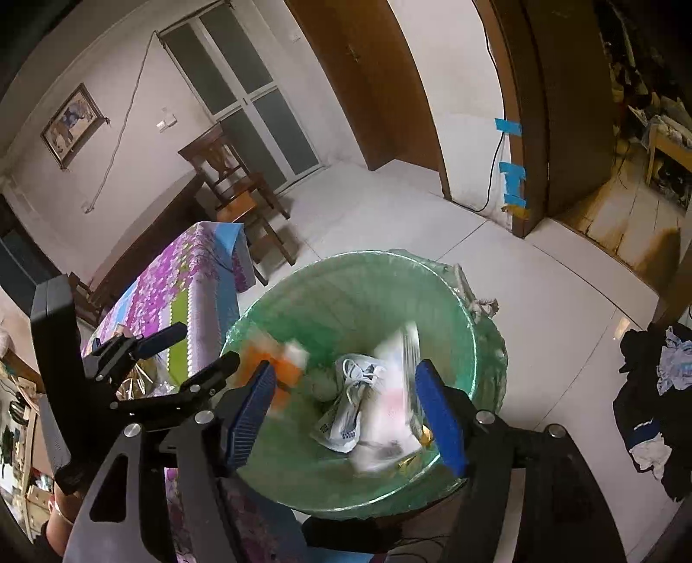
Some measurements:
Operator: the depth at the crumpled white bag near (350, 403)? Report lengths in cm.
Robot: 30.4 centimetres
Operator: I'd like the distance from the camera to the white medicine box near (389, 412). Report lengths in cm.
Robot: 27.7 centimetres
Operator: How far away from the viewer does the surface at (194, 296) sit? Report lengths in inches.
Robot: 13.7 inches
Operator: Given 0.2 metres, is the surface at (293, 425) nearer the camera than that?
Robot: no
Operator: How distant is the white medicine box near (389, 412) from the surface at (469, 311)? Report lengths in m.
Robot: 0.158 metres
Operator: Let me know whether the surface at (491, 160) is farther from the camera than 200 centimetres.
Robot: no
